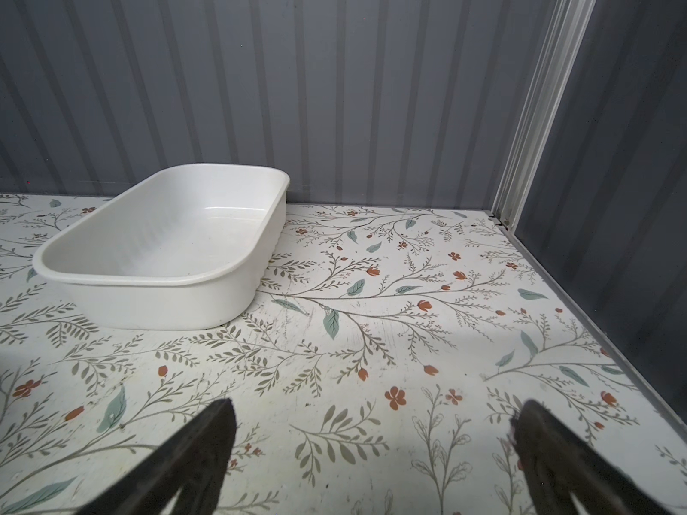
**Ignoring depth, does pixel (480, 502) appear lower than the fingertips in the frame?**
yes

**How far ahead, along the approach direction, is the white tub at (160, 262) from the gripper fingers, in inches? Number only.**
8.9

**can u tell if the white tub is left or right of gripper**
left

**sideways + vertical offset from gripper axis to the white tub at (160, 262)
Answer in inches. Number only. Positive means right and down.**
-9.4, 2.7

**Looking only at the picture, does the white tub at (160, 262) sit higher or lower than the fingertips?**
higher

